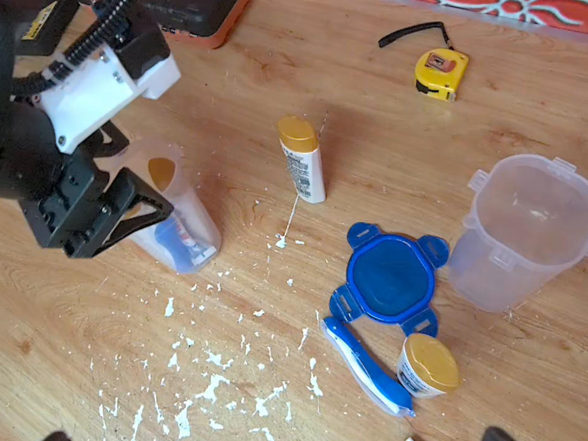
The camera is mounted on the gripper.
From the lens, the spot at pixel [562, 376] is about 37.3 centimetres away.
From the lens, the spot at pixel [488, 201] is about 31.4 centimetres away.
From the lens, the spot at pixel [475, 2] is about 56.8 centimetres away.
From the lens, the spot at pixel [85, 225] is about 27.6 centimetres away.
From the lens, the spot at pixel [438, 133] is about 48.9 centimetres away.
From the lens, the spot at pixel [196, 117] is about 55.6 centimetres away.
